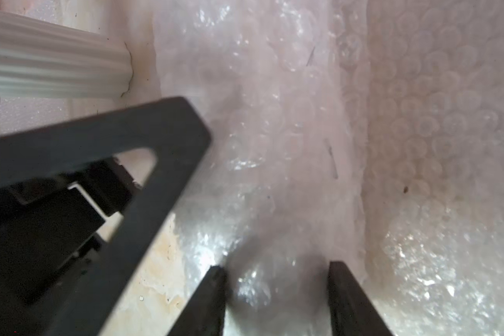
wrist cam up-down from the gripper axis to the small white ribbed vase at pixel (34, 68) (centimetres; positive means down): -4.5
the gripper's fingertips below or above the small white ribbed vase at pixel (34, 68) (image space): below
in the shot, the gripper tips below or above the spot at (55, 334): above
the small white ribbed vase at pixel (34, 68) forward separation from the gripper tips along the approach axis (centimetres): 13.3
